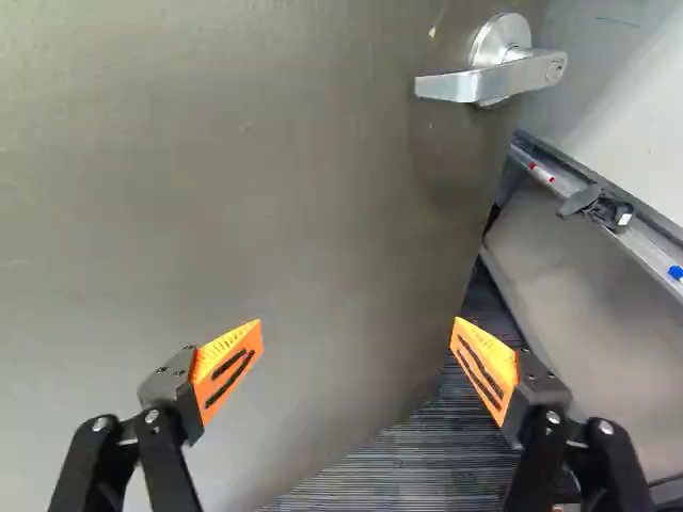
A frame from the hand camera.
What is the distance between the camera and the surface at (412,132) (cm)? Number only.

28.0

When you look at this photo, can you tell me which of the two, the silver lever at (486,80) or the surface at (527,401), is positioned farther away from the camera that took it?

silver lever at (486,80)

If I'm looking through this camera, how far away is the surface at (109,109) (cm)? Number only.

16.1

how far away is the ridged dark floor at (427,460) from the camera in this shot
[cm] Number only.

80.8

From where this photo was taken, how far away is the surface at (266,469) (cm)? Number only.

58.7

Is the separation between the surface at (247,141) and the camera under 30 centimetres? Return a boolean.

True

